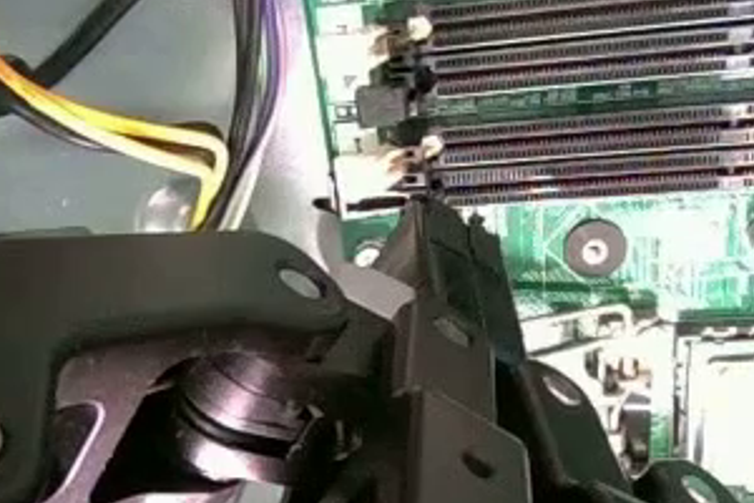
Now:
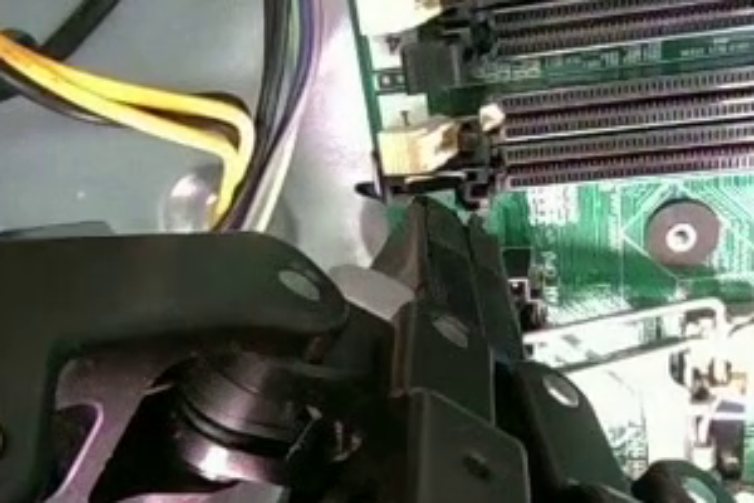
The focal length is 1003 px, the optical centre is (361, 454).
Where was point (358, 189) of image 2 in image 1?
[315, 204]
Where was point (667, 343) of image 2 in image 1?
[583, 342]
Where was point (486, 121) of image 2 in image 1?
[427, 150]
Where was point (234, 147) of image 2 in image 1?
[210, 167]
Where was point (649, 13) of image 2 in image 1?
[565, 64]
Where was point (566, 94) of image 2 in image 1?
[496, 128]
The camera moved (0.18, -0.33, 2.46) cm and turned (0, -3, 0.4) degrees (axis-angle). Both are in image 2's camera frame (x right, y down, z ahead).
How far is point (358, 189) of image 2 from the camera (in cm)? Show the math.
Match in image 1: (315, 204)
Lens distortion: small
Without the rotation = (315, 204) rotated by (0, 3, -0.4) degrees = (366, 204)
Shift in y = 204 - 189 = 15 px
Pixels from centre = 204 - 454 = -250 px
Depth = (focal length * move down - pixels from centre * move ahead) / shift = (1003 * (-0.33) - (-250) * 2.46) / 15 = (-330.99 - (-615)) / 15 = 284.01 / 15 = 18.9 cm
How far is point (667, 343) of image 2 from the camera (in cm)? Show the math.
Match in image 1: (583, 342)
Lens distortion: small
Without the rotation = (583, 342) rotated by (0, 3, -0.4) degrees = (638, 339)
Shift in x = 638 - 667 = -29 px
Pixels from centre = 638 - 361 = 277 px
Depth = (focal length * move right - pixels from centre * move ahead) / shift = (1003 * 0.18 - 277 * 2.46) / (-29) = (180.54 - 681.42) / (-29) = -500.88 / (-29) = 17.3 cm
